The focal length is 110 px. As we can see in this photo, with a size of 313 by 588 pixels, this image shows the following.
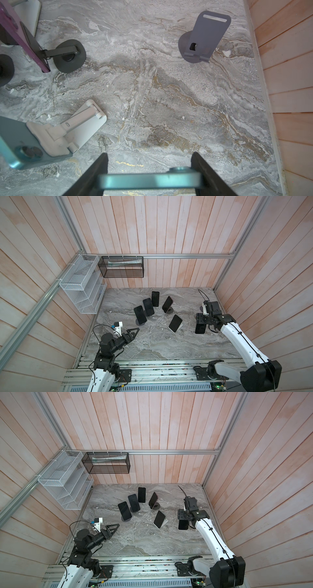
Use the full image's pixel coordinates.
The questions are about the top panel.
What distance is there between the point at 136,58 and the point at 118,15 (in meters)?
0.127

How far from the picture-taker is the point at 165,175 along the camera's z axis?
6.4 centimetres

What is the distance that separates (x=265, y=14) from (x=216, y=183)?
0.471 m

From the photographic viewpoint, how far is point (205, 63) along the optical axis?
27.9 centimetres

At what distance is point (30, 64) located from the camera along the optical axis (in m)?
0.283

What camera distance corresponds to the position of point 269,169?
243 millimetres

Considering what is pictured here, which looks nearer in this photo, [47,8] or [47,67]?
[47,67]

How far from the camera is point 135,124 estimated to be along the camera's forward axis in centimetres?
25.7

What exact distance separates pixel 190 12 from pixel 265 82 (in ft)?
0.955

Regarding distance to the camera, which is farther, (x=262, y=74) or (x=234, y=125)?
(x=262, y=74)

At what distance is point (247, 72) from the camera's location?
0.902 ft

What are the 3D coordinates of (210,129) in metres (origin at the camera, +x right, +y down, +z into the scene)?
(0.145, 0.074, 0.256)

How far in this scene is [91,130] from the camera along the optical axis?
25.1cm

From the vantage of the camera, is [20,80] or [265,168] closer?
[265,168]

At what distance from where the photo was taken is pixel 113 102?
0.872 ft

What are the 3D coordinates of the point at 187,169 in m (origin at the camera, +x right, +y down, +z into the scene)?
(0.025, 0.044, 0.070)

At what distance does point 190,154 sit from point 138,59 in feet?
0.815
